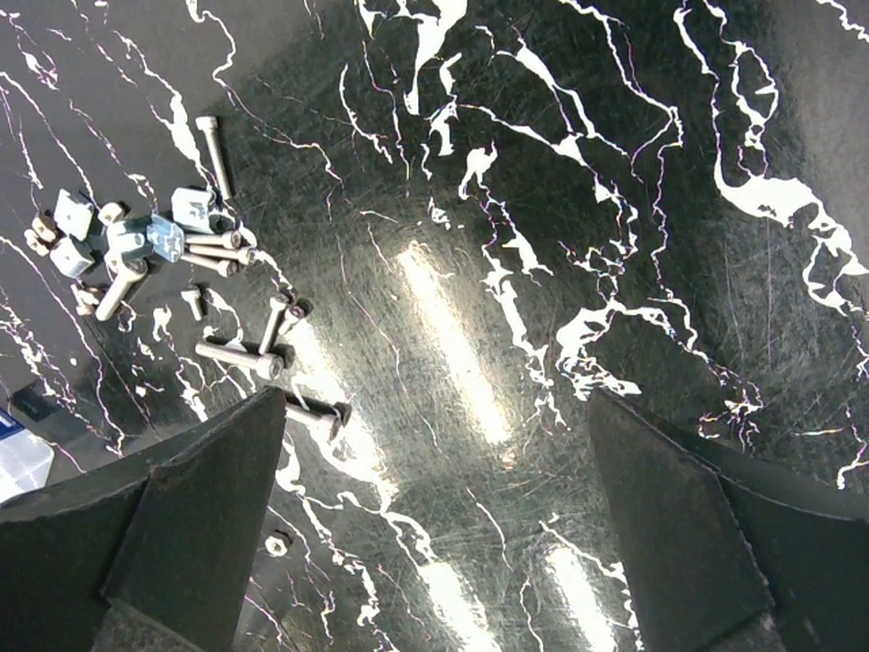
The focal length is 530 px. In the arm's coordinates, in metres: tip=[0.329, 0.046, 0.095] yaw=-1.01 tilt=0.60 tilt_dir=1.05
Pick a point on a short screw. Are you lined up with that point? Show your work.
Short screw: at (224, 268)
Spot straight below the gripper: (497, 312)
Gap right in the picture ~ -0.129 m
Gap up in the picture ~ 0.013 m
Picture right, in the arm's axes = (cos(yaw), sin(yaw)) = (cos(-1.01), sin(-1.01)) = (0.532, -0.847)
Picture up, in the arm's axes = (-sin(yaw), cos(yaw)) = (0.847, 0.532)
Move = gap right * picture right + gap up * picture up = -0.129 * (0.532, -0.847) + 0.013 * (0.847, 0.532) = (-0.058, 0.116) m
Goal = tip + move = (0.329, 0.046) + (-0.058, 0.116) = (0.271, 0.162) m
Length of the move = sqrt((-0.058)**2 + 0.116**2) = 0.130 m
Lined up (within 0.02 m)? 0.130 >= 0.02, so no
